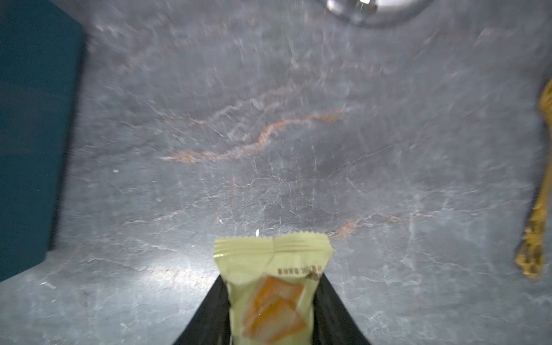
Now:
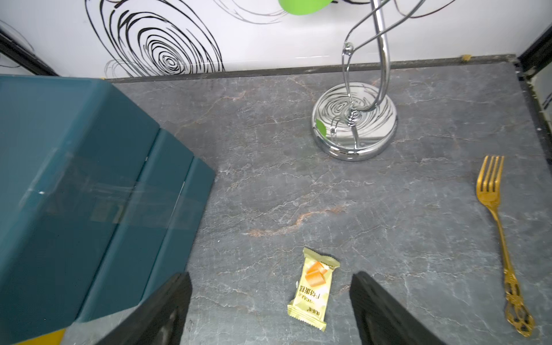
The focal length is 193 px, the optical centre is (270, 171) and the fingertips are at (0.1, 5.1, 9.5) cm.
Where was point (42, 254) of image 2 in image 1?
out of view
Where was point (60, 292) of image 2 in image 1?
out of view
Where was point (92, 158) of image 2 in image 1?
out of view
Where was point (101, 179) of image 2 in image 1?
out of view
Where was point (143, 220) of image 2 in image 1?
out of view
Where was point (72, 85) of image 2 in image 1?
out of view
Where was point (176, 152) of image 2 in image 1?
out of view
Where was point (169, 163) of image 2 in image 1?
out of view
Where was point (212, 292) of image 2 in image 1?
[116, 252]
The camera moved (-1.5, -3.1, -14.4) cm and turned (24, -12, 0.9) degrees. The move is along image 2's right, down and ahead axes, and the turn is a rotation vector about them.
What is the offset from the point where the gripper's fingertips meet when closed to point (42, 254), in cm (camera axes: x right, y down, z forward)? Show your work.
In image 1: out of view, so can't triangulate
Depth by eye ≈ 14.9 cm
Right of the camera ≈ -17.6 cm
Down from the camera ≈ 6.0 cm
From the fingertips = (right, down, depth) - fingertips = (-17.6, 6.0, 14.9) - (0.1, 5.1, 9.5) = (-17.7, 0.9, 5.4) cm
Between the fingers? no
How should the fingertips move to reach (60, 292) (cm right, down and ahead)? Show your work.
In image 1: out of view, so can't triangulate
Depth by eye ≈ 16.4 cm
Right of the camera ≈ -17.9 cm
Down from the camera ≈ 9.6 cm
From the fingertips = (right, down, depth) - fingertips = (-17.9, 9.6, 16.4) - (0.1, 5.1, 9.5) = (-18.0, 4.5, 6.9) cm
Between the fingers? no
